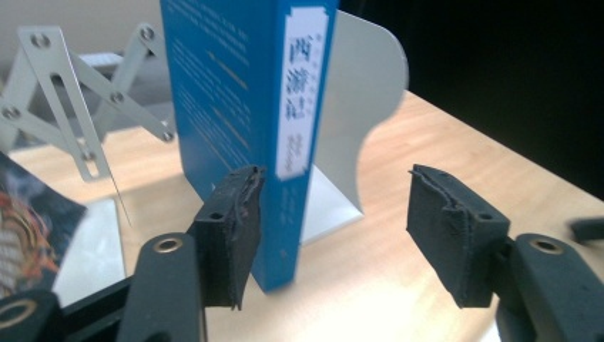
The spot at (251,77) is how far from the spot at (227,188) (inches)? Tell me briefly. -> About 3.3in.
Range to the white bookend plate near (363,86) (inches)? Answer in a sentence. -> It's 10.4in away.
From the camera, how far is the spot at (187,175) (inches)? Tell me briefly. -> Approximately 12.8in.
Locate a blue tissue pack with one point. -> I don't see any blue tissue pack in this image.
